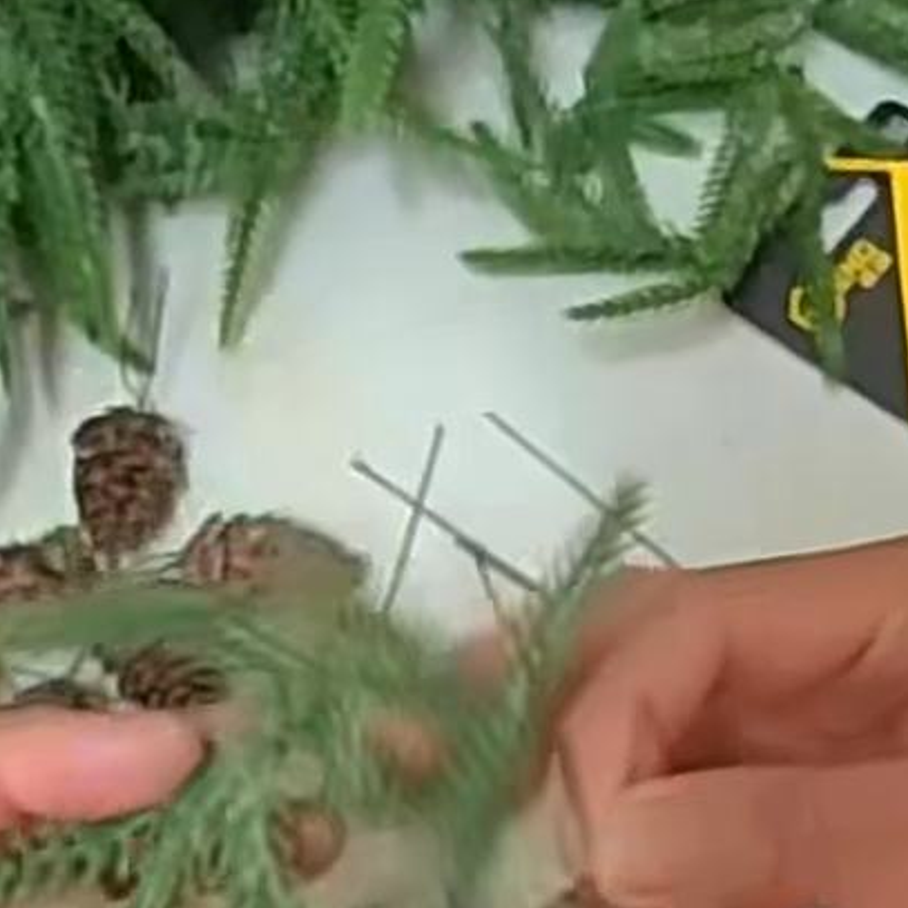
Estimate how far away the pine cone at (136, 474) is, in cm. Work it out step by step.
Opposite edges: (120, 406), (120, 559)
Physical size ≈ 3.5 cm
Size in the image = 559 − 406 = 153 px
Focal length ≈ 1730 px
Distance from the camera = focal length × physical size ÷ size in the image = 1730 × 3.5 ÷ 153 = 39.6 cm
